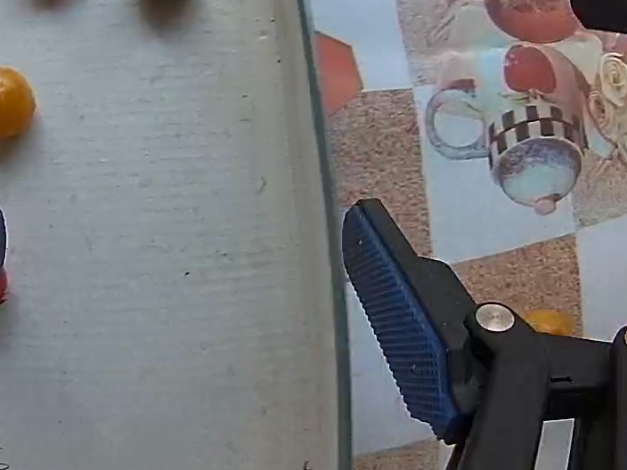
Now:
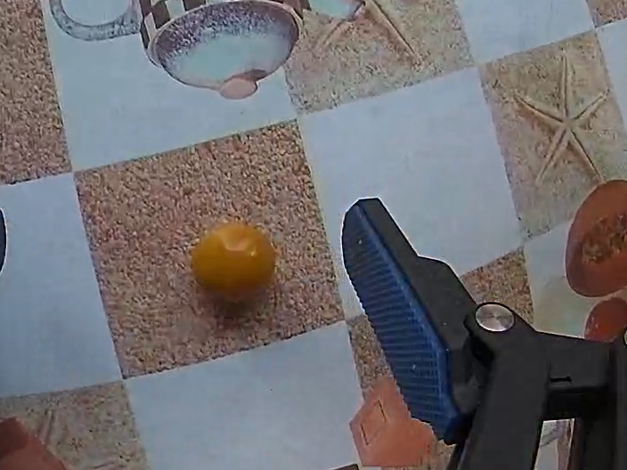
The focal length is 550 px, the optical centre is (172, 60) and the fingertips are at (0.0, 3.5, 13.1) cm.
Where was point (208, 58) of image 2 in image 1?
[529, 181]
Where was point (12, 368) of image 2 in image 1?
[372, 430]
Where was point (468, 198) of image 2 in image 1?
out of view
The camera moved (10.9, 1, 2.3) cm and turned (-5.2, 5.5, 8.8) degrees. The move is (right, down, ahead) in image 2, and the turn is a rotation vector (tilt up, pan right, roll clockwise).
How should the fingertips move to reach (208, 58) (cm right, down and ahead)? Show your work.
In image 1: (529, 181)
Lens distortion: too large to triangulate
Depth ≈ 16.0 cm
Right of the camera = (x - centre x) · depth / focal length = (208 - 172) · 16.0 / 550 = 1.0 cm
Down from the camera = (y - centre y) · depth / focal length = (58 - 60) · 16.0 / 550 = -0.1 cm
From the fingertips = (right, down, depth) - fingertips = (1.0, -0.1, 16.0) - (0.0, 3.5, 13.1) = (1.0, -3.6, 2.9) cm
Between the fingers? no
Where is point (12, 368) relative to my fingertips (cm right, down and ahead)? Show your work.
In image 1: (372, 430)
Lens distortion: too large to triangulate
Depth ≈ 13.6 cm
Right of the camera ≈ -4.6 cm
Down from the camera ≈ 8.9 cm
From the fingertips = (right, down, depth) - fingertips = (-4.6, 8.9, 13.6) - (0.0, 3.5, 13.1) = (-4.6, 5.4, 0.5) cm
Between the fingers? no
